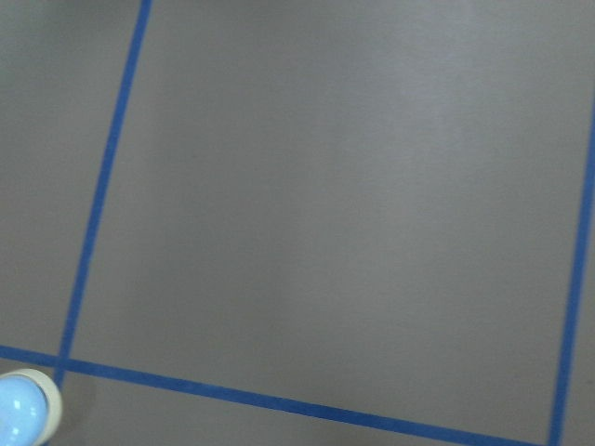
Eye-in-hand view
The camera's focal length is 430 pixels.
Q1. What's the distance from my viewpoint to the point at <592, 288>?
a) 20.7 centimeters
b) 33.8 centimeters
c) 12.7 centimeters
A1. b

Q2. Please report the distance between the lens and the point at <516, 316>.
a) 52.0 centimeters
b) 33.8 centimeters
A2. b

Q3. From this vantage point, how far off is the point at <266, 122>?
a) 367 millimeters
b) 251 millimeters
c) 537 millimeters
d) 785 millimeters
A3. a

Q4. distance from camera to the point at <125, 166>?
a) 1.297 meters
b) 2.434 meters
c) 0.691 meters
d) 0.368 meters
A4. d

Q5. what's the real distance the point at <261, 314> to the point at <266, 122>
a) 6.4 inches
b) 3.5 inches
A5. a

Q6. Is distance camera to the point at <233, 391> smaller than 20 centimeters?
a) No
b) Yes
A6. a

